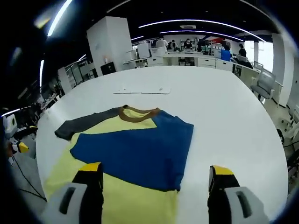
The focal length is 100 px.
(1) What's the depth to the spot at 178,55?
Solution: 75.0in
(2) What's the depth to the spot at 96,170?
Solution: 3.1in
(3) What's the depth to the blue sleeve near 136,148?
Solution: 8.0in
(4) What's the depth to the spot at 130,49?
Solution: 95.2in
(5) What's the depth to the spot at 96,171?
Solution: 3.0in
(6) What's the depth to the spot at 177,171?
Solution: 5.9in
